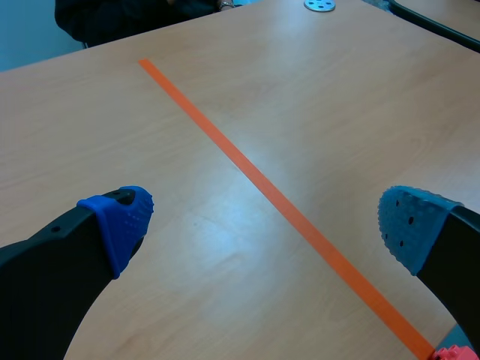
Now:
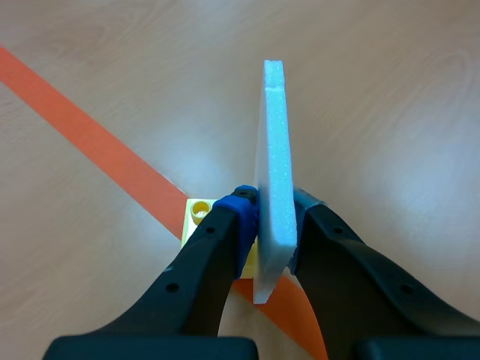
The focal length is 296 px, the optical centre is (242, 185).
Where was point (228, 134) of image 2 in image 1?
[286, 153]
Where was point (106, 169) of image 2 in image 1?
[235, 158]
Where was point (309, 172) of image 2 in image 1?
[318, 174]
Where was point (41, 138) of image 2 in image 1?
[209, 141]
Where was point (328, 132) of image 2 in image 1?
[330, 160]
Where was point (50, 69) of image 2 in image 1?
[212, 112]
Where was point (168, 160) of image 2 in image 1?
[260, 159]
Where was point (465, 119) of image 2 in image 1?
[398, 166]
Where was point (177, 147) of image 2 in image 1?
[264, 155]
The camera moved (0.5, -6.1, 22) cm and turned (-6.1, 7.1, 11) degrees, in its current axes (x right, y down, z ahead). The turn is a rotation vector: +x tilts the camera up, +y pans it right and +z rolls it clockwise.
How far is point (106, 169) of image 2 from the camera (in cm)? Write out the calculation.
In image 1: (235, 158)
Lens distortion: small
Corrected for the turn = (235, 158) rotated by (6.1, -7.1, -11) degrees = (190, 131)
Shift in x = 190 - 106 = 84 px
Pixels from centre = 190 - 242 = -52 px
Depth = (focal length · move right - pixels from centre · move ahead) / shift = (296 · 0.5 - (-52) · 22) / 84 = (148 - (-1144)) / 84 = 1292 / 84 = 15.4 cm
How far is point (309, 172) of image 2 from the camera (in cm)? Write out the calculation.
In image 1: (318, 174)
Lens distortion: small
Corrected for the turn = (318, 174) rotated by (6.1, -7.1, -11) degrees = (274, 132)
Shift in y = 132 - 172 = -40 px
Pixels from centre = 132 - 185 = -53 px
Depth = (focal length · move down - pixels from centre · move ahead) / shift = (296 · (-6.1) - (-53) · 22) / (-40) = (-1805.6 - (-1166)) / (-40) = -639.6 / (-40) = 16.0 cm
